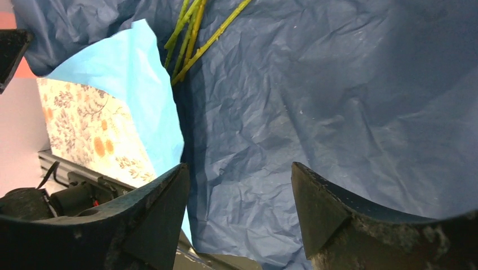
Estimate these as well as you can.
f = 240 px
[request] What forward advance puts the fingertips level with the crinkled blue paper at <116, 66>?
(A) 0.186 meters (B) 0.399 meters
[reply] A
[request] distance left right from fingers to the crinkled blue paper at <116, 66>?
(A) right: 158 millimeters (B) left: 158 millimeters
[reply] B
